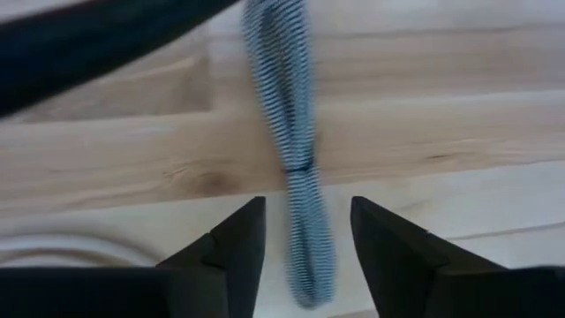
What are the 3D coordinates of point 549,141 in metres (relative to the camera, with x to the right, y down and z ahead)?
(0.163, -0.013, 0.174)

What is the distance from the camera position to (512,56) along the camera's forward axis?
0.511ft

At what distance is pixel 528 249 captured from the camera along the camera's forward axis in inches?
7.61

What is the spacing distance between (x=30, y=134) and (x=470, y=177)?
9.20 inches

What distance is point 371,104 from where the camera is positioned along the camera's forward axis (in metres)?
0.150

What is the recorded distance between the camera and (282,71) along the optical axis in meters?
0.127

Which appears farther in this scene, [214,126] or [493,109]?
[493,109]

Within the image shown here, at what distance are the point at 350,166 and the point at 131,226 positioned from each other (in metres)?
0.120

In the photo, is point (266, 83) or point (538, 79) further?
point (538, 79)

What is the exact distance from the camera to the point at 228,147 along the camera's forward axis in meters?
0.145

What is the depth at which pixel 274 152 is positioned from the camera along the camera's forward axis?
14.9 cm

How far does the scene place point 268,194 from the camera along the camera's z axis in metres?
0.154

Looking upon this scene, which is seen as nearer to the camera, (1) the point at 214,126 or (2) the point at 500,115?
(1) the point at 214,126

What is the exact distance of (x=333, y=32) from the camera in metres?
0.138

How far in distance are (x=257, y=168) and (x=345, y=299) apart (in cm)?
10.4

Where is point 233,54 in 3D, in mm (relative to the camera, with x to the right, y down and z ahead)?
(-24, -51, 134)

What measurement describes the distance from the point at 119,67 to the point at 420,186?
170mm

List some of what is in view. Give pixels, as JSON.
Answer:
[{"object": "grey-striped cable", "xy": [296, 159]}]
